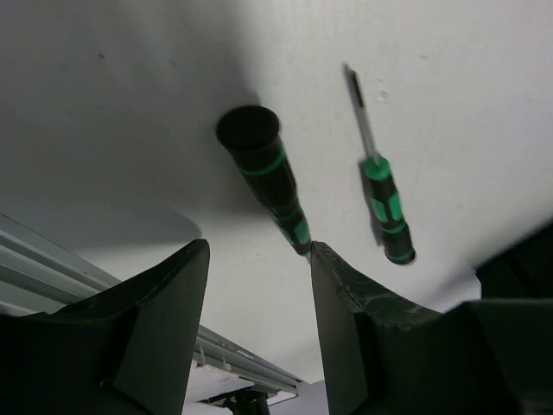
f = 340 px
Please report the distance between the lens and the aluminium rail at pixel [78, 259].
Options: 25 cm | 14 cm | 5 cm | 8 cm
14 cm

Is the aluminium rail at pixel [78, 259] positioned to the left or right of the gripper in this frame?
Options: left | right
left

